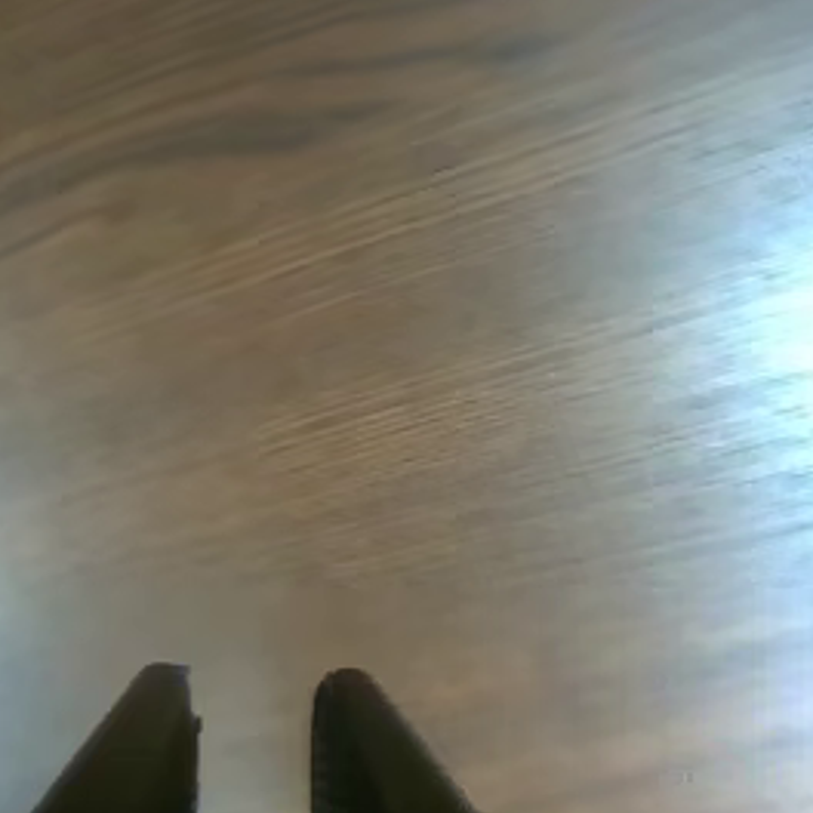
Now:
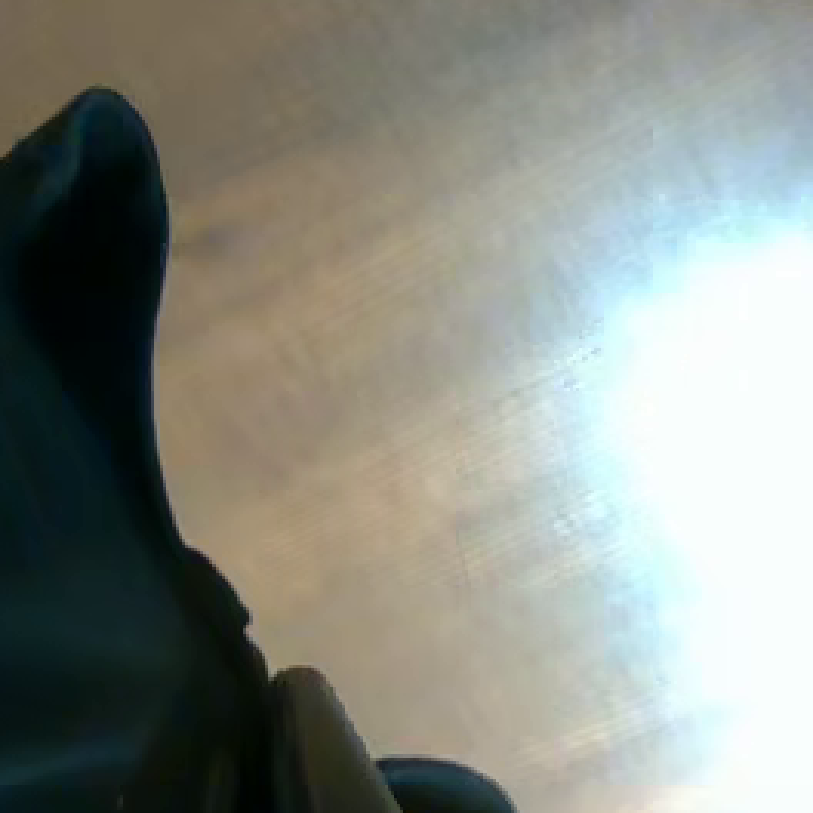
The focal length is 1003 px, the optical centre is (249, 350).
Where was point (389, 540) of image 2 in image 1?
[614, 410]
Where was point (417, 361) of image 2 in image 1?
[707, 223]
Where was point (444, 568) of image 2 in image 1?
[664, 446]
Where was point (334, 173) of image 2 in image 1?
out of view
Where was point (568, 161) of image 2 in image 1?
out of view
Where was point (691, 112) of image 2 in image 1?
out of view
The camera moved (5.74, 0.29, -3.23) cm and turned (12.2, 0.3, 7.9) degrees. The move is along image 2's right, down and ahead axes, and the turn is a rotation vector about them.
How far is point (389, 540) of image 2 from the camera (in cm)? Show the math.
In image 1: (614, 410)
Lens distortion: small
With the camera's turn undone = (614, 410) rotated by (-12.2, -0.3, -7.9) degrees = (639, 576)
Parallax in x = 639 - 389 = 250 px
Pixels from centre = 639 - 249 = 390 px
Depth = (focal length * move right - pixels from centre * move ahead) / parallax = (1003 * 5.74 - 390 * (-3.23)) / 250 = (5757.22 - (-1259.7)) / 250 = 7016.92 / 250 = 28.1 cm
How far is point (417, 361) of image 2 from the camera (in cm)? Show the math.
In image 1: (707, 223)
Lens distortion: small
With the camera's turn undone = (707, 223) rotated by (-12.2, -0.3, -7.9) degrees = (689, 376)
Parallax in x = 689 - 417 = 272 px
Pixels from centre = 689 - 249 = 440 px
Depth = (focal length * move right - pixels from centre * move ahead) / parallax = (1003 * 5.74 - 440 * (-3.23)) / 272 = (5757.22 - (-1421.2)) / 272 = 7178.42 / 272 = 26.4 cm
